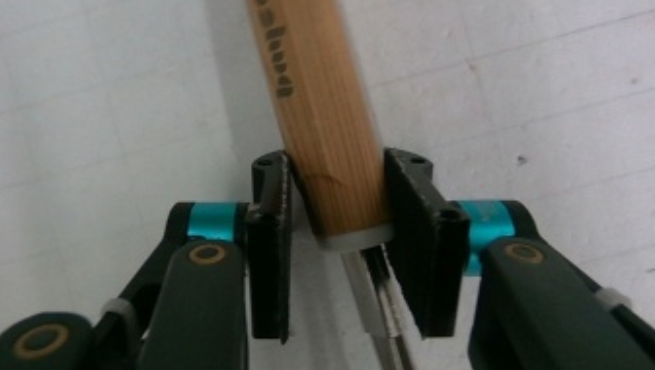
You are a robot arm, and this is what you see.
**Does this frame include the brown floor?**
No

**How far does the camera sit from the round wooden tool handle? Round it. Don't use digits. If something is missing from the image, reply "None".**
Eight centimetres

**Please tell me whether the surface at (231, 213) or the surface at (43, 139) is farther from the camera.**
The surface at (43, 139)

